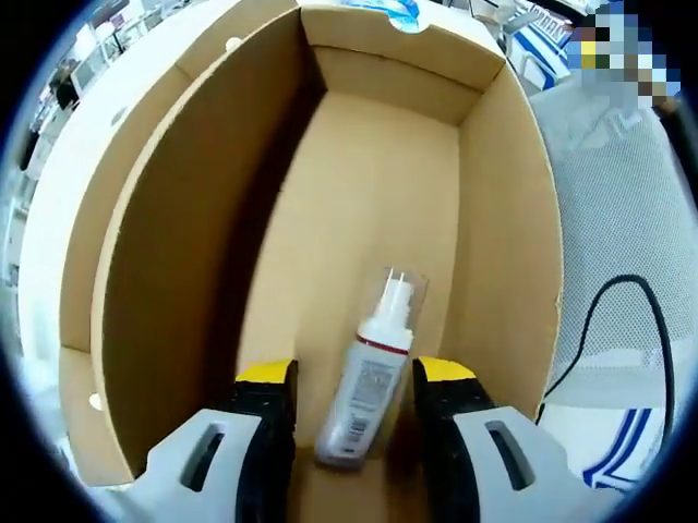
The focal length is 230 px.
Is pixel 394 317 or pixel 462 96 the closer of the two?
pixel 394 317

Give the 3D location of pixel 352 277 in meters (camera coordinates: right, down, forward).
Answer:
(-0.003, 0.011, 0.139)

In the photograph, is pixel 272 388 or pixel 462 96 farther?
pixel 462 96

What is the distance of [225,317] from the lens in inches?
4.84

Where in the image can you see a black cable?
(662,336)

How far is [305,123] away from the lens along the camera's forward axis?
155 mm

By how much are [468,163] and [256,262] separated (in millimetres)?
165

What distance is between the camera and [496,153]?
0.369ft

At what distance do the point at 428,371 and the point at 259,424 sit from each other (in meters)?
0.072

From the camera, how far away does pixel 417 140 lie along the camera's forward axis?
16.5cm

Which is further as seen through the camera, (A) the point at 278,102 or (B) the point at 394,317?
(A) the point at 278,102

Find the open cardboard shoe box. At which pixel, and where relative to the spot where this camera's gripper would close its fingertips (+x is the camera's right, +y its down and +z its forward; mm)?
[164, 251], offset (-75, -54, -56)

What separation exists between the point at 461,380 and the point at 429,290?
7.1 cm

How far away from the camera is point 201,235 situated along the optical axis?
0.094 meters

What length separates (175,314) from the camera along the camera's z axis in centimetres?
8.0

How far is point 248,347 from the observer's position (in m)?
0.123

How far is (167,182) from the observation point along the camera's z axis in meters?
0.061

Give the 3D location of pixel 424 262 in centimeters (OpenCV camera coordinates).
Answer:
(4.4, 0.2, 14.7)

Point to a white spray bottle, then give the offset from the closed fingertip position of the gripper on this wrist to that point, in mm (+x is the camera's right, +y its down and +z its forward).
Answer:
[366,380], offset (7, 4, -30)

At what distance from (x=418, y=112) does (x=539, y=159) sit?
0.133m
